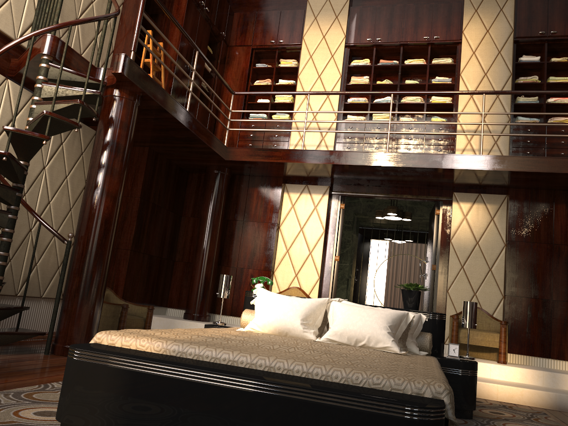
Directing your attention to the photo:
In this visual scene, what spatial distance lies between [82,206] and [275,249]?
9.12 ft

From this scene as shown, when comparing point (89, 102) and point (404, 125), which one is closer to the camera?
point (89, 102)

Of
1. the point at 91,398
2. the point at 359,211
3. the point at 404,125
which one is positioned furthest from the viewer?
the point at 359,211

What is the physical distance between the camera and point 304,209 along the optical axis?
6296 millimetres

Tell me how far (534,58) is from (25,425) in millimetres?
6484

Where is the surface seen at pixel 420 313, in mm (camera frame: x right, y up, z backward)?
(947, -697, -3407)

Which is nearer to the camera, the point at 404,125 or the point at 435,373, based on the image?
the point at 435,373

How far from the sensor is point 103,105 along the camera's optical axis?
4.17m

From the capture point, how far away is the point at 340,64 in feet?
21.7

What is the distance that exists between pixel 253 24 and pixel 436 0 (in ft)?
8.47

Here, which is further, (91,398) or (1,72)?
(1,72)

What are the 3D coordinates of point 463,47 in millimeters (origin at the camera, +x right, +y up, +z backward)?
(2264, 2082, -6206)

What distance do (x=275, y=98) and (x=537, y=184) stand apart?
3.53 metres

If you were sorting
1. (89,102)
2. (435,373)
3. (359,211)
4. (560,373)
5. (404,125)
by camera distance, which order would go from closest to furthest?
(435,373) < (89,102) < (560,373) < (404,125) < (359,211)

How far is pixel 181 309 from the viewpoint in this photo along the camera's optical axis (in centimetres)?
637

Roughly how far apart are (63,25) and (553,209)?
5.12 meters

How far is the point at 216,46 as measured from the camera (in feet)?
23.1

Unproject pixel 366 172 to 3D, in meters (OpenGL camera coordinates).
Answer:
(0.95, 0.47, -5.69)

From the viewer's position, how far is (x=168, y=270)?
252 inches

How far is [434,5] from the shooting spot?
21.3ft

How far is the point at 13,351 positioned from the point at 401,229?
574 cm

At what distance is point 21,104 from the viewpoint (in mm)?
4240

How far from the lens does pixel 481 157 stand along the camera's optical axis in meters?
5.13
